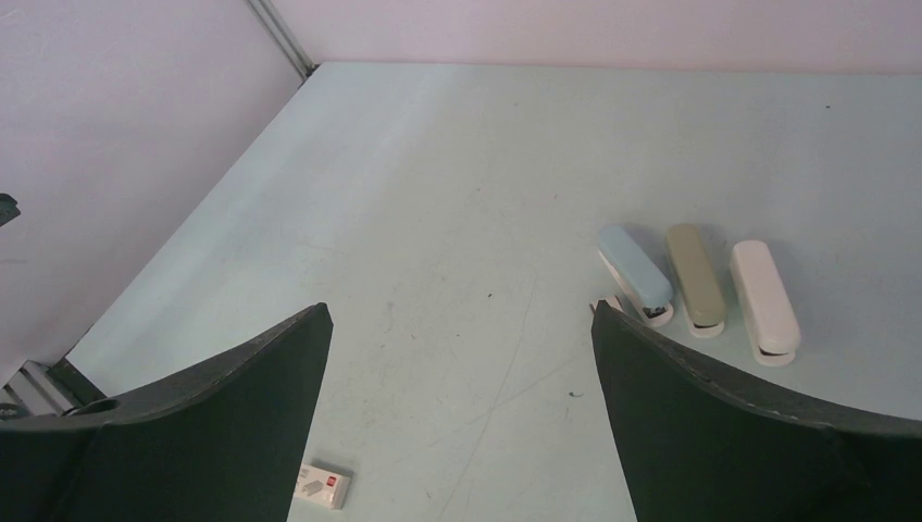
Q1. Longest visible extent of the olive stapler at [696, 277] (mm)? Return JSON.
A1. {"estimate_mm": 103}

Q2. Any idea how far the olive stapler at [696, 277] is from the white stapler at [764, 299] (mm)? Return JSON.
A2. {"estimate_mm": 53}

Q3. How wide must the gripper open to fit around the olive stapler at [696, 277] (mm)? Return JSON.
A3. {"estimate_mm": 31}

Q4. What's the distance to the olive stapler at [696, 277] from the camera position (mm)? Return JSON.
A4. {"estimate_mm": 403}

